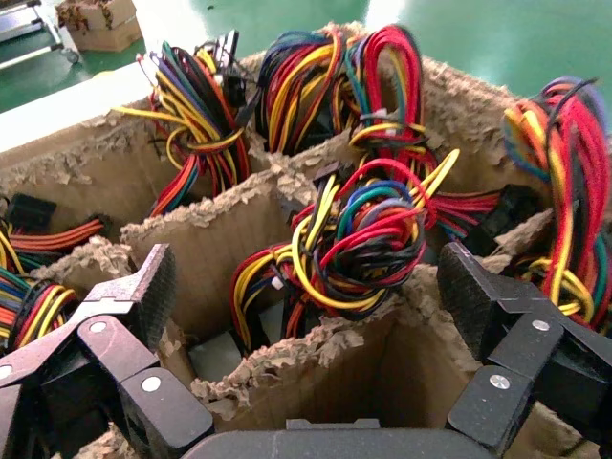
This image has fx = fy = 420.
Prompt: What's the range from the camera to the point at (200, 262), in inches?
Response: 8.8

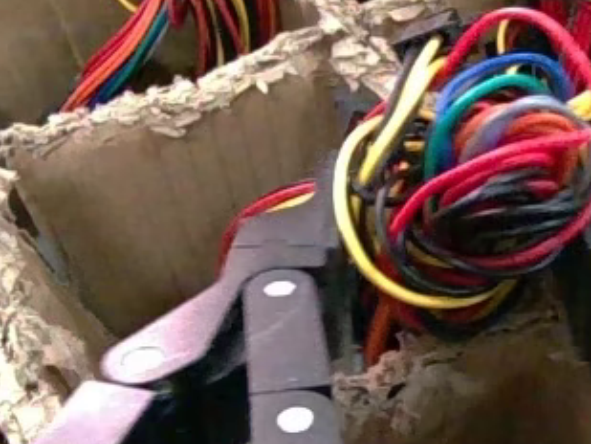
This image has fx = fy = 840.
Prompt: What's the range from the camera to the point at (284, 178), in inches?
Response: 9.4

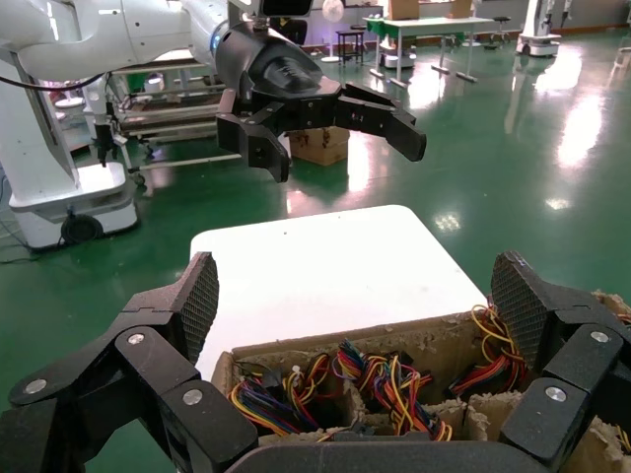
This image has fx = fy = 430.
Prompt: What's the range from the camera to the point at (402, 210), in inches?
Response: 44.7

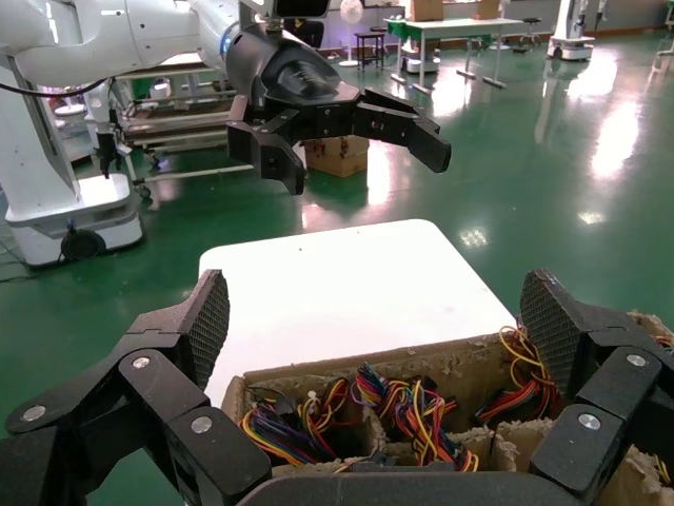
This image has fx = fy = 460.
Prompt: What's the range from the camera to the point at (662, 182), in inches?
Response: 110.2

